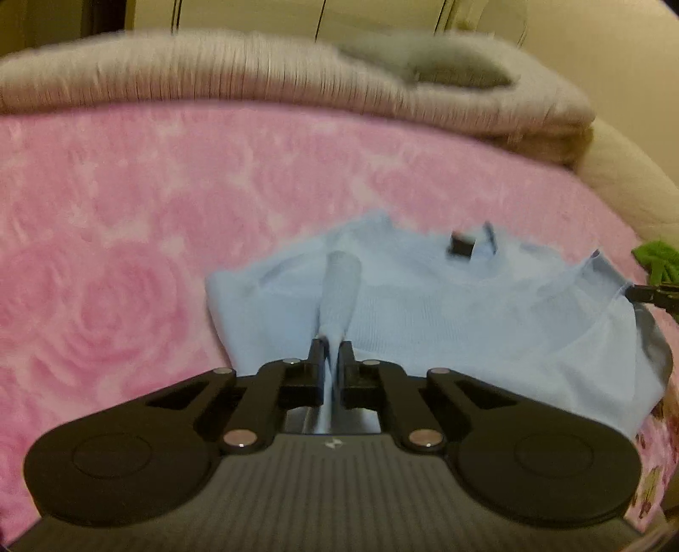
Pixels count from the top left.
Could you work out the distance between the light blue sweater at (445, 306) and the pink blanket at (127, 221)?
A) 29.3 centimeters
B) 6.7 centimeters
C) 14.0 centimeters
A)

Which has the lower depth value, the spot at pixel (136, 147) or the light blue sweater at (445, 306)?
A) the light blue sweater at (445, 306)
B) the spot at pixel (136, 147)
A)

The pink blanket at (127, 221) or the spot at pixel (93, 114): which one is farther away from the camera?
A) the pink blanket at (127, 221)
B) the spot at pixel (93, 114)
B)

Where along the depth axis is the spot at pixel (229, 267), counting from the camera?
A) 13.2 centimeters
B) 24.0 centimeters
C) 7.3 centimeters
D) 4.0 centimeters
B)

